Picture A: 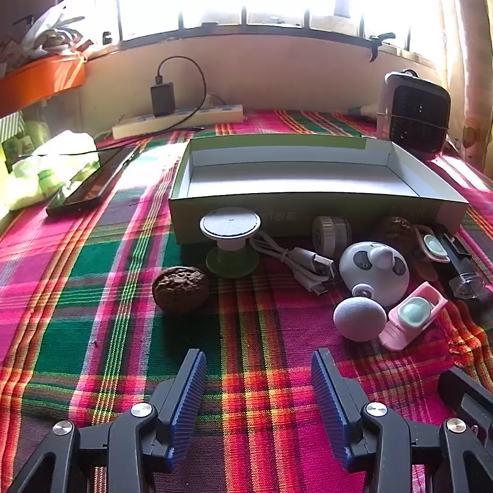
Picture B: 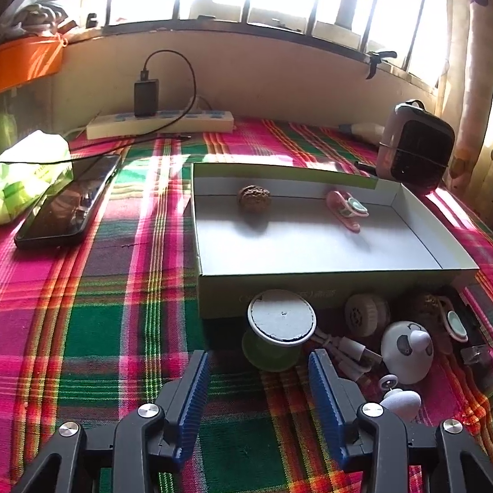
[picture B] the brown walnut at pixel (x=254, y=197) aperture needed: 1.1 inches
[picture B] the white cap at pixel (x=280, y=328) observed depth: 5.0 inches
